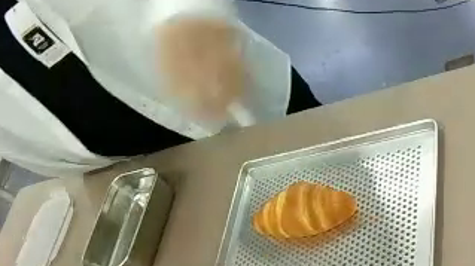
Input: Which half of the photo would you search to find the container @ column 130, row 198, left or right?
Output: Left.
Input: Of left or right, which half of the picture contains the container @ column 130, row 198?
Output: Left.
